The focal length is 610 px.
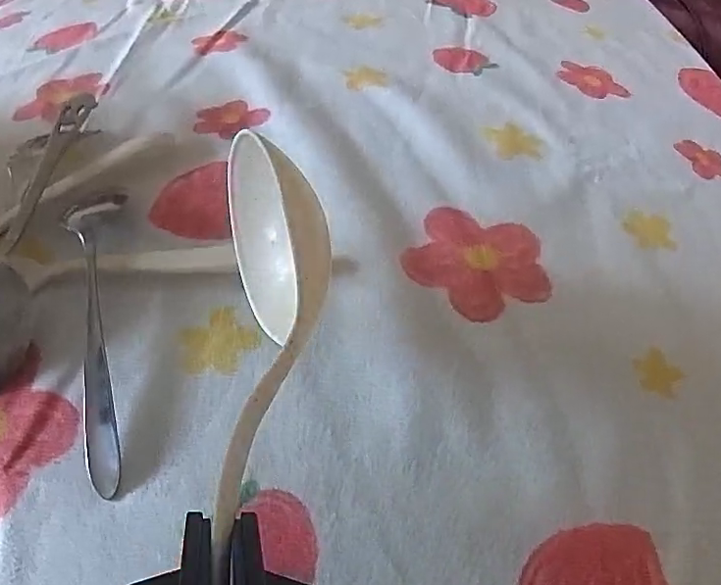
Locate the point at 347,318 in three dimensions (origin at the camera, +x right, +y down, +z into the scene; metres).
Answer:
(-0.004, 0.009, 0.199)

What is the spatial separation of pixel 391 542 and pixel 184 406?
2.89 inches

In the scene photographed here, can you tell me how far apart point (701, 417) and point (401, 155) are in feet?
0.526

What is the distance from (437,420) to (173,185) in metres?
0.147

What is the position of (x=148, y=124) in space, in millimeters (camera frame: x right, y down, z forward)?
(-99, -85, 276)

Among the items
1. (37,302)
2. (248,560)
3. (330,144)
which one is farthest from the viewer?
(330,144)

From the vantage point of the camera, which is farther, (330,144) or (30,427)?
(330,144)

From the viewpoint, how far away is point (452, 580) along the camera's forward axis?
14.3 centimetres

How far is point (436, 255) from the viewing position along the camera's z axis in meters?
0.220

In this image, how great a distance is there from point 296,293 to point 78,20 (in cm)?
36.9

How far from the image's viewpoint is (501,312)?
204 mm

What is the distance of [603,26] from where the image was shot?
0.393 metres

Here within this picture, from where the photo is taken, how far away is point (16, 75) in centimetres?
32.8

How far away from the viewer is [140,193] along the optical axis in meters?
0.241

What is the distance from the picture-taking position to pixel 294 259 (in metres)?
0.145

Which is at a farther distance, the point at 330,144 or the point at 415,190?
the point at 330,144

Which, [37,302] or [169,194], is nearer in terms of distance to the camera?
[37,302]

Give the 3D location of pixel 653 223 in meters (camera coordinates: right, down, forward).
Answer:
(0.130, -0.034, 0.243)

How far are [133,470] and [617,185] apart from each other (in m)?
0.233

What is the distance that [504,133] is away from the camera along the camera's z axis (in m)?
0.278

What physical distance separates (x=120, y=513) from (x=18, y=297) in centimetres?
8.5

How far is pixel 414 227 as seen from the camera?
0.751 feet

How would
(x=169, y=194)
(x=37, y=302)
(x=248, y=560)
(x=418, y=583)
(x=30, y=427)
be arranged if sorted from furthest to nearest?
(x=169, y=194), (x=37, y=302), (x=30, y=427), (x=418, y=583), (x=248, y=560)
